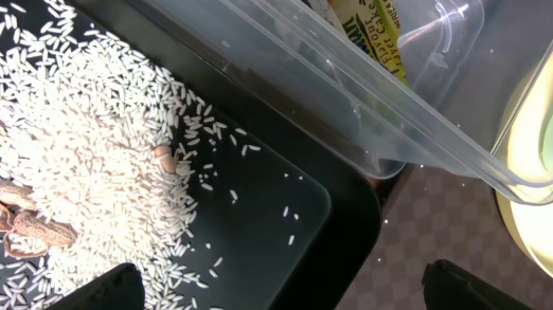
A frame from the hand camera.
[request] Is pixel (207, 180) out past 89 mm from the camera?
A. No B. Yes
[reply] B
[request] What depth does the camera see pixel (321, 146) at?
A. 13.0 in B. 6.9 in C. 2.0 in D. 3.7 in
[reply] B
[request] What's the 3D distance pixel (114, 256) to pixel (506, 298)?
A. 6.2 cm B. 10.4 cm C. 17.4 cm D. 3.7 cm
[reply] C
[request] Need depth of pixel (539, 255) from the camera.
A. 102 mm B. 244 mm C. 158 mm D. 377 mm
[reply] B
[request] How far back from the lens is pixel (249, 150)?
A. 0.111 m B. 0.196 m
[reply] B
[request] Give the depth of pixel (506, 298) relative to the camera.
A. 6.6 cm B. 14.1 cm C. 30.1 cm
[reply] A
